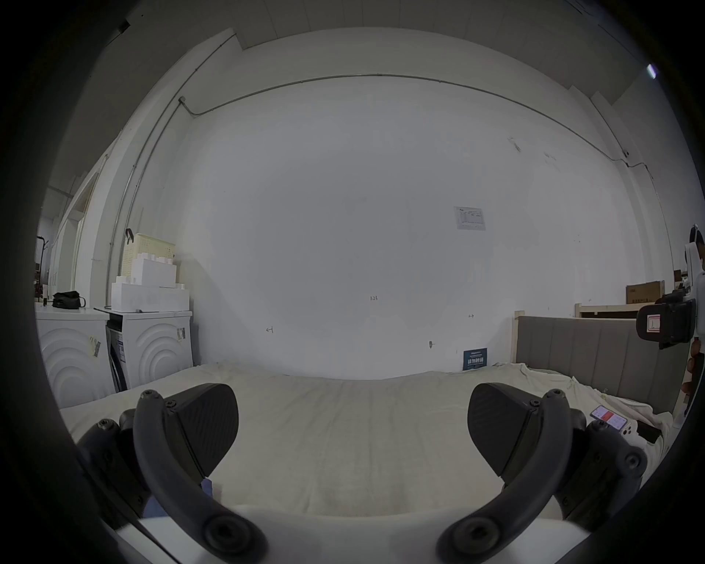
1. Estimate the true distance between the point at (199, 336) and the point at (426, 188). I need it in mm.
about 1909 mm
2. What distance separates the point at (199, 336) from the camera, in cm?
about 123 cm
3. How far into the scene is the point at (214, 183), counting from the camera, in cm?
about 136 cm
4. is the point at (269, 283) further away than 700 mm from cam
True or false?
true
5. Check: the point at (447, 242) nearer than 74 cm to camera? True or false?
false
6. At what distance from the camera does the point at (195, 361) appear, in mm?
about 1212 mm
